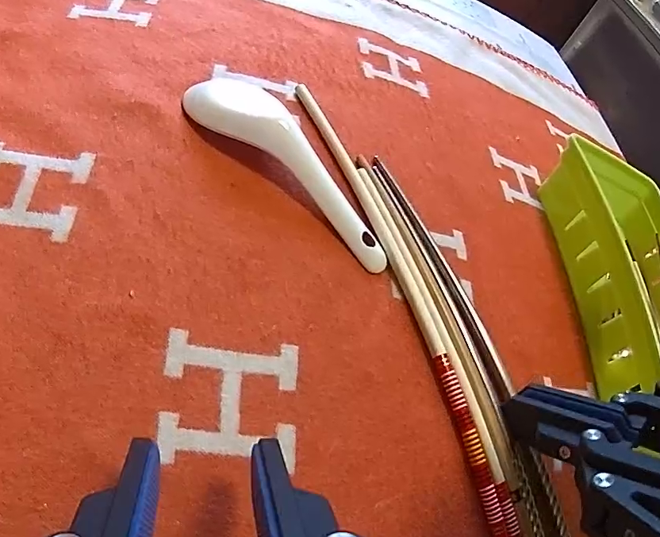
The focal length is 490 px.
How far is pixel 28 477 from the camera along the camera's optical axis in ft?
0.366

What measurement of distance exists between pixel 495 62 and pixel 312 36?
0.623 feet

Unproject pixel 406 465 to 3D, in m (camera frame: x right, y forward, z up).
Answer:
(0.030, 0.166, -0.069)

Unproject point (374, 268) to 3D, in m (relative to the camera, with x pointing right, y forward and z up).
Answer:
(0.018, 0.202, 0.000)

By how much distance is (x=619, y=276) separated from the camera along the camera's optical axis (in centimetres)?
22.9

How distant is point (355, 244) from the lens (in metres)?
0.200

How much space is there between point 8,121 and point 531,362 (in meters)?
0.260

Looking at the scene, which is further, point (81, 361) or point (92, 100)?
point (92, 100)

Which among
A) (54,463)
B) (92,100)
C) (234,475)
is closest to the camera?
(54,463)

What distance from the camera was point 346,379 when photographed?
0.173 metres

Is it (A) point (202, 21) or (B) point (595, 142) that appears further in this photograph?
(B) point (595, 142)

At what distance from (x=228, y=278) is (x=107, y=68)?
126mm

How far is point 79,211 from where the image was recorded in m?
0.162

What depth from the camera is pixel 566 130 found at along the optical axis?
381 millimetres

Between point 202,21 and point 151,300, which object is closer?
point 151,300

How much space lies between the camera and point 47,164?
166 millimetres

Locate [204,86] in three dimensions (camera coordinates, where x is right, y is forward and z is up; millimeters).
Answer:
(-53, 206, 83)

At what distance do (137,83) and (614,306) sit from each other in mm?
265

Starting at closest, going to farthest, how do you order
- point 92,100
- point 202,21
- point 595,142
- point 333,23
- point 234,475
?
point 234,475 → point 92,100 → point 202,21 → point 333,23 → point 595,142

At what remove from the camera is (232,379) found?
155mm

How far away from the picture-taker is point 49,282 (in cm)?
14.4

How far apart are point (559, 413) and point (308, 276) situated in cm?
11.3

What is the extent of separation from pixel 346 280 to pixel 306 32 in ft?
0.585
